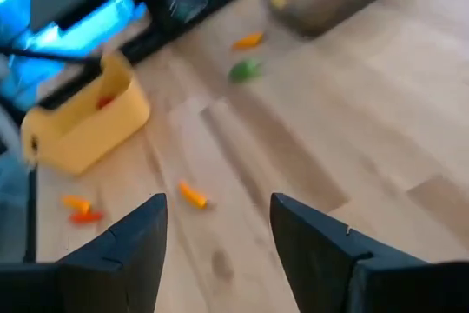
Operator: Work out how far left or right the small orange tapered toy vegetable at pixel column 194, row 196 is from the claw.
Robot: Left 1.7 cm
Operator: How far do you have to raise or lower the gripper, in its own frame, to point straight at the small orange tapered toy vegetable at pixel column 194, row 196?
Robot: Down 11.2 cm
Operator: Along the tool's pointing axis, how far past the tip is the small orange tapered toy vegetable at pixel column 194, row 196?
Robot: 21.7 cm
